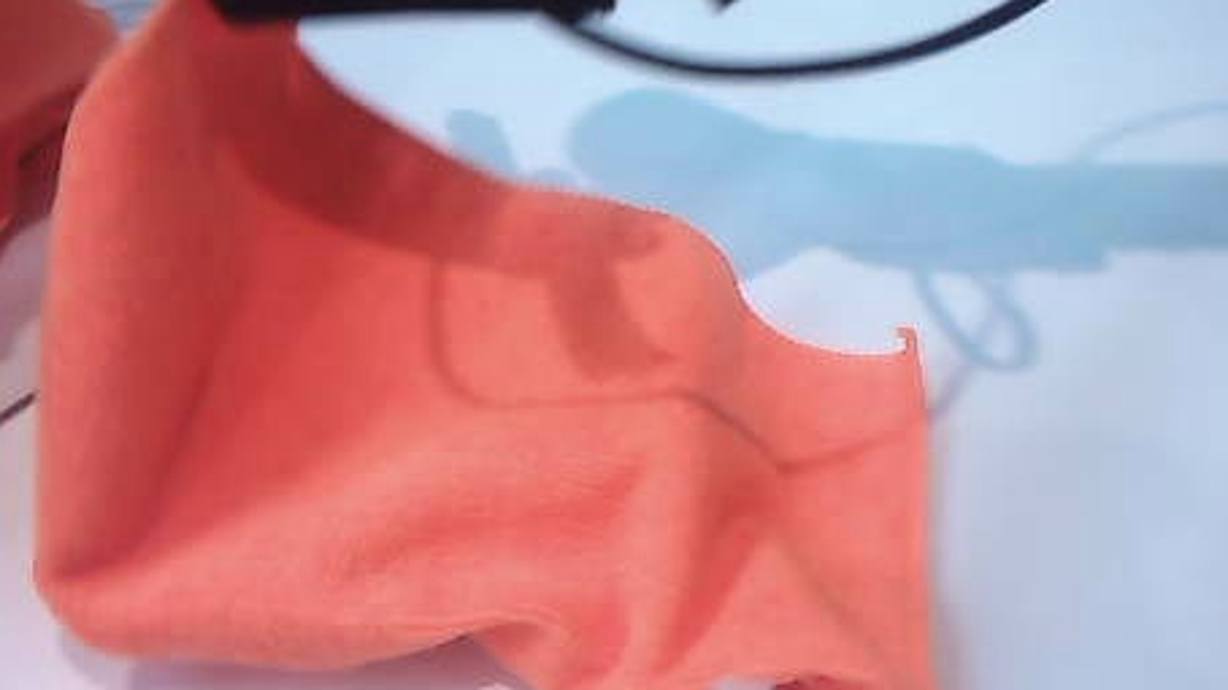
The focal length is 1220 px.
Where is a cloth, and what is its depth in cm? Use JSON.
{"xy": [388, 401], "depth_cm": 31.2}
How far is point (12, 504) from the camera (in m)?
0.321
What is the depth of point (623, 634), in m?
0.281
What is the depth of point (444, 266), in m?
0.326
